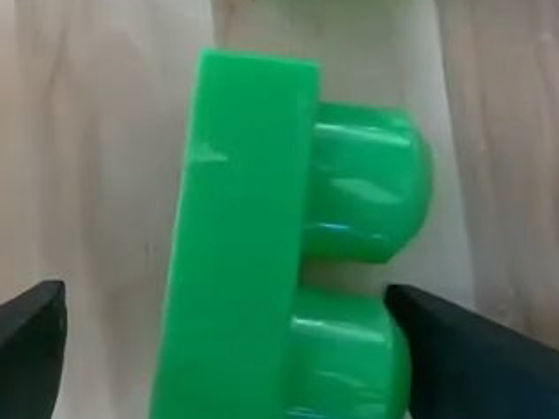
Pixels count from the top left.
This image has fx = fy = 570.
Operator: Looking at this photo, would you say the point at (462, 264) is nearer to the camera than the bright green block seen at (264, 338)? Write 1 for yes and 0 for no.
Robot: 0
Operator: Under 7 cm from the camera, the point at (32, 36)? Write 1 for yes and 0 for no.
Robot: 0
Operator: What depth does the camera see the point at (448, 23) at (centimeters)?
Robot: 11.2 cm from the camera.
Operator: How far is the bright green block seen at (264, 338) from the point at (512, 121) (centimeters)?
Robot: Estimated: 6.4 cm.
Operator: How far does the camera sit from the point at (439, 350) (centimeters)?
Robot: 9.6 cm.
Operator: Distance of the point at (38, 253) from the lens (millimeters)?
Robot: About 110 mm.
